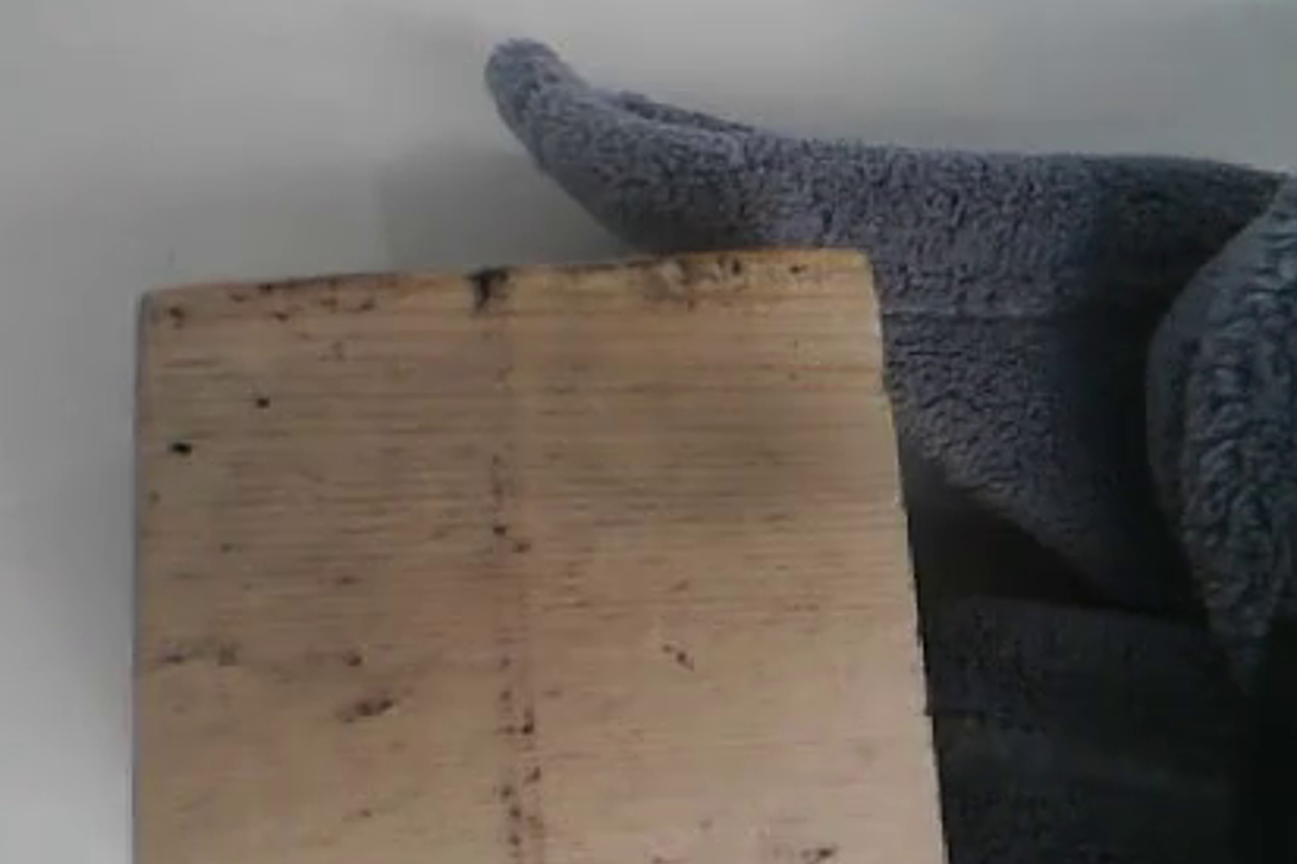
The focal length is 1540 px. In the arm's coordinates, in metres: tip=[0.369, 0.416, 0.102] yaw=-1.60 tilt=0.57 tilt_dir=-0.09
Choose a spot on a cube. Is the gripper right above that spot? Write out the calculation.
Cube: at (529, 651)
Where the gripper would land: (585, 765)
Offset right in the image ≈ -0.005 m
Offset up in the image ≈ 0.011 m
Image right, in the arm's axes = (cos(yaw), sin(yaw)) = (cos(-1.60), sin(-1.60)) = (-0.029, -1.000)
Image up, in the arm's axes = (-sin(yaw), cos(yaw)) = (1.000, -0.029)
Move = offset right × image right + offset up × image up = -0.005 × (-0.029, -1.000) + 0.011 × (1.000, -0.029) = (0.011, 0.005) m
New position = tip + move = (0.369, 0.416) + (0.011, 0.005) = (0.380, 0.421) m
Length of the move = √(0.011² + 0.005²) = 0.012 m
Lined up (within 0.02 m)? 0.012 < 0.02, so yes
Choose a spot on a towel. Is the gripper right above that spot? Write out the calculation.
Towel: at (1100, 381)
Where the gripper would land: (585, 765)
Offset right in the image ≈ 0.070 m
Offset up in the image ≈ 0.047 m
Image right, in the arm's axes = (cos(yaw), sin(yaw)) = (cos(-1.60), sin(-1.60)) = (-0.029, -1.000)
Image up, in the arm's axes = (-sin(yaw), cos(yaw)) = (1.000, -0.029)
Move = offset right × image right + offset up × image up = 0.070 × (-0.029, -1.000) + 0.047 × (1.000, -0.029) = (0.045, -0.071) m
New position = tip + move = (0.369, 0.416) + (0.045, -0.071) = (0.414, 0.345) m
Length of the move = √(0.045² + (-0.071)²) = 0.084 m
Lined up (within 0.02 m)? 0.084 ≥ 0.02, so no
